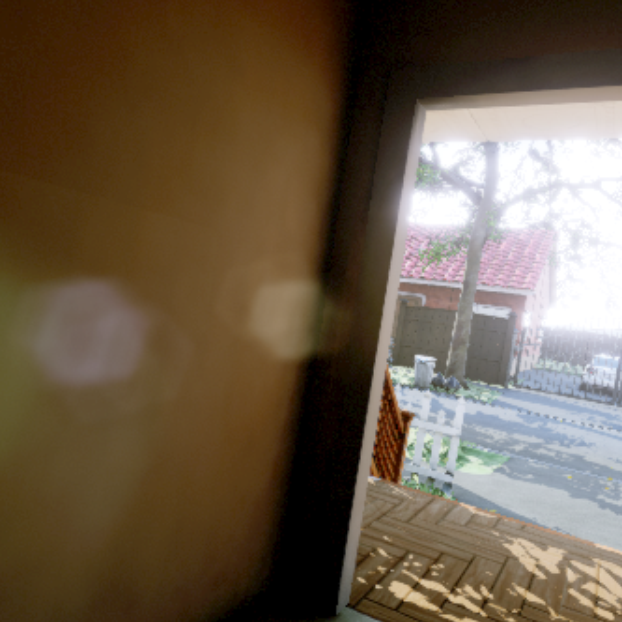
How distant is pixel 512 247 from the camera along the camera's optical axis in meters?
30.7

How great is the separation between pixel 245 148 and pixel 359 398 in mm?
1140

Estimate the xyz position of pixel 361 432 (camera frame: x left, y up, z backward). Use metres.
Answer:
(-0.18, -0.49, -2.49)

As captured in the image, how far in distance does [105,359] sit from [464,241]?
2411cm

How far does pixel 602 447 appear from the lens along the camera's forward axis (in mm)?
14067

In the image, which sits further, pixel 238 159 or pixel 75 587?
pixel 238 159

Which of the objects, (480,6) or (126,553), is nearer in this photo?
(126,553)

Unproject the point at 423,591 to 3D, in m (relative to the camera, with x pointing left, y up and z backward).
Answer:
(-0.50, -1.32, -2.91)

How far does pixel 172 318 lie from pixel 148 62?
67cm

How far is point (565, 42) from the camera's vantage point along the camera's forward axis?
2.28 meters

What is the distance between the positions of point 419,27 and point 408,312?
21.7 meters

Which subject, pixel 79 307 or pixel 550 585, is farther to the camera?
pixel 550 585

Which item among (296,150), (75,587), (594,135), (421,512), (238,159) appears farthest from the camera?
(594,135)

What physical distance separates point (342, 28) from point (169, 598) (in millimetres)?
2143

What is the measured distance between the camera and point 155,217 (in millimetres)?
1530

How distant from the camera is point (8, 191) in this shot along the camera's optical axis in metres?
1.11

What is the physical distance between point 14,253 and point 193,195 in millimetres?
624

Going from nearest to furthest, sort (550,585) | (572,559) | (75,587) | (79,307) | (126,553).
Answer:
(79,307), (75,587), (126,553), (550,585), (572,559)

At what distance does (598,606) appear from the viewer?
125 inches

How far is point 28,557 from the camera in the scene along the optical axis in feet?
4.19

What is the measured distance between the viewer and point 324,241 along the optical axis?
2.50 metres

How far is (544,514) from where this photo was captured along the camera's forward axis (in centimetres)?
773

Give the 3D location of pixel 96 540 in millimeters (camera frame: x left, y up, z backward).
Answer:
(566, -603, -1479)
